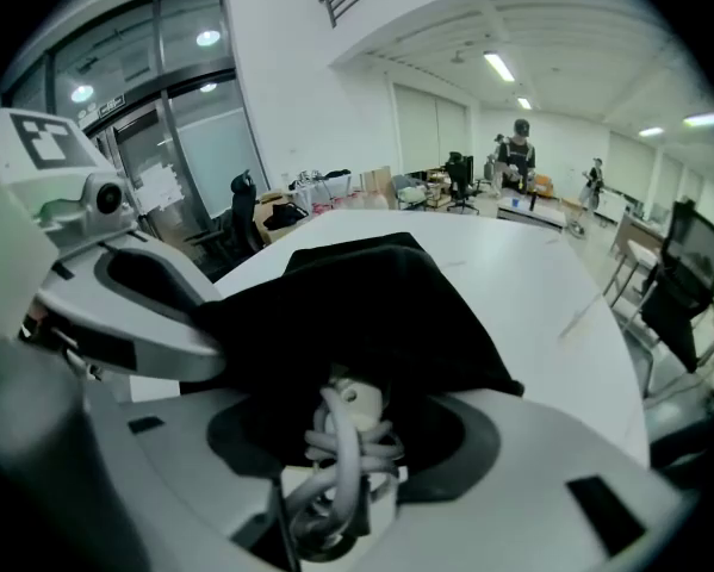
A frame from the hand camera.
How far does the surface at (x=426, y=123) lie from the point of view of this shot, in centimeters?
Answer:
281.1
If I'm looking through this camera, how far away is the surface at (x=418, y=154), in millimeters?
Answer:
3087
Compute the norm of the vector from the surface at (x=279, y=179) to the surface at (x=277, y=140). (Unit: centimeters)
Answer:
48.3
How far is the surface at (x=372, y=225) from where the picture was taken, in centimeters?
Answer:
43.6
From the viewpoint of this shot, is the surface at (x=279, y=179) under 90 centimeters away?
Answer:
no
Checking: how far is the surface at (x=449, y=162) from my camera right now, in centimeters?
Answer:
251.0
